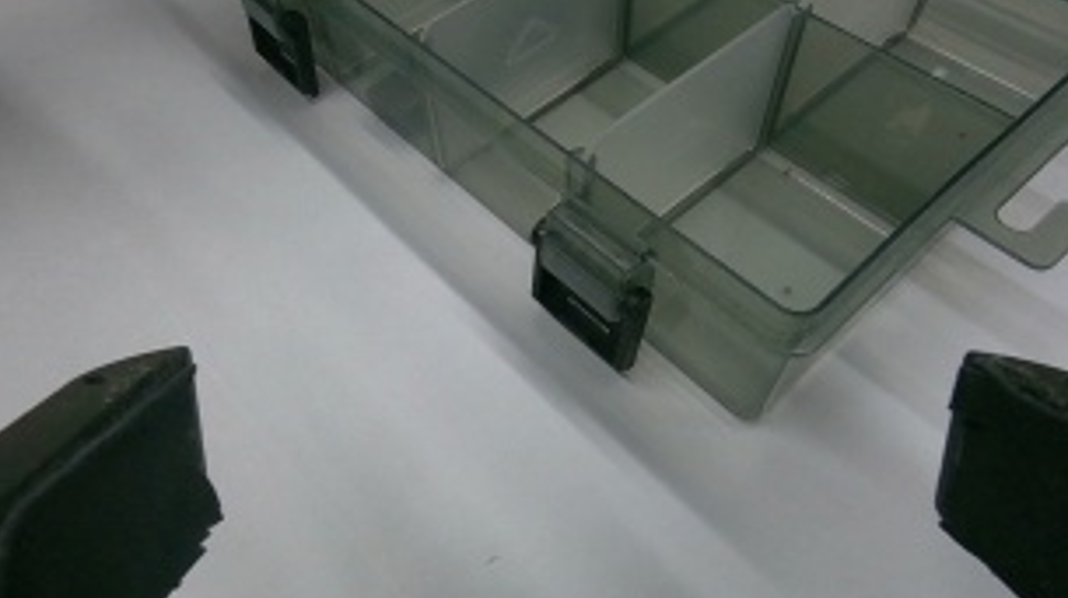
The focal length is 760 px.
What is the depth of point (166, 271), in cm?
18.2
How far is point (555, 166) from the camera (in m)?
0.139
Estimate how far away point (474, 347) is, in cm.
16.5
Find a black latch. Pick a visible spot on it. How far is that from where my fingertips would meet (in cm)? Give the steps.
Where the fingertips would meet: pixel (566, 371), depth ≈ 11.2 cm
Black latch: pixel (593, 274), depth ≈ 13.9 cm
Ahead = object depth - fingertip depth = 13.9 - 11.2 = 2.7 cm
Right of the fingertips ≈ 0.7 cm
Down from the fingertips ≈ -1.6 cm
Straight-line distance = √(ahead² + right² + down²) = √(2.7² + 0.7² + (-1.6)²) = 3.2 cm
